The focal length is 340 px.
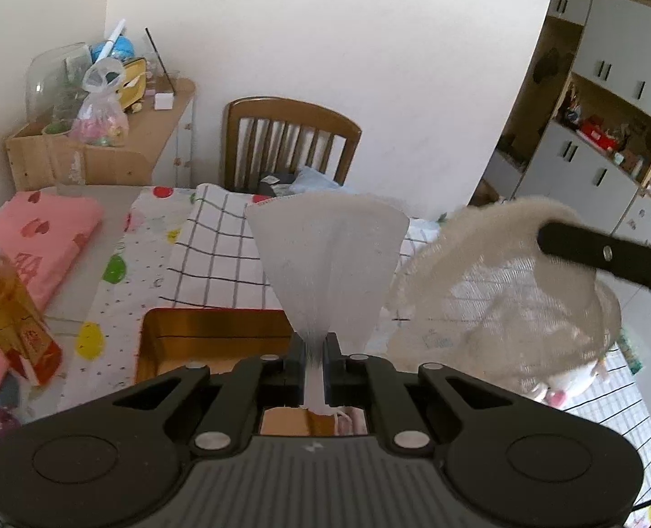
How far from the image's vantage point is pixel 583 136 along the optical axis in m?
1.845

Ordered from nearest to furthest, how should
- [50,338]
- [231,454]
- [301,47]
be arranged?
1. [231,454]
2. [50,338]
3. [301,47]

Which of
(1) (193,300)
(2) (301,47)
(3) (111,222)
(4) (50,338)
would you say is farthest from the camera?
(2) (301,47)

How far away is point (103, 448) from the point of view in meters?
0.047

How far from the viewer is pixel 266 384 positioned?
0.301 ft

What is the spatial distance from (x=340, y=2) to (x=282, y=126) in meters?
0.493

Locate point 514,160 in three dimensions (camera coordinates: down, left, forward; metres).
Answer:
(-0.917, -1.705, 2.615)

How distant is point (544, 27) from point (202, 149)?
3.209 m

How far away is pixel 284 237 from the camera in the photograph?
16.0 centimetres

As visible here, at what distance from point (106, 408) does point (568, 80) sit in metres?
3.077

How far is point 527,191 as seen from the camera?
2.453 m

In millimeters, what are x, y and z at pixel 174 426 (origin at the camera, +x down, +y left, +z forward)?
(37, 33, 64)

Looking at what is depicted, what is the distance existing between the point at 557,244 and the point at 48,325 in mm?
502

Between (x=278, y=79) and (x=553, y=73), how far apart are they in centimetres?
275.0

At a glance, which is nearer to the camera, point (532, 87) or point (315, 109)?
point (315, 109)

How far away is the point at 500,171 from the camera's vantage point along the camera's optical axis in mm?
2750

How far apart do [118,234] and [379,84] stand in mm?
1031

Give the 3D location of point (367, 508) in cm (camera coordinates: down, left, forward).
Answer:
(3.8, -0.7, 4.2)

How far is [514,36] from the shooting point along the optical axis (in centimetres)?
98.9

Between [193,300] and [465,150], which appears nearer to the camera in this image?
[193,300]

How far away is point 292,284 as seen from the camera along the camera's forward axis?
0.512ft

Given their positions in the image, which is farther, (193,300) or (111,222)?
(111,222)

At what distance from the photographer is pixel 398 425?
64 millimetres
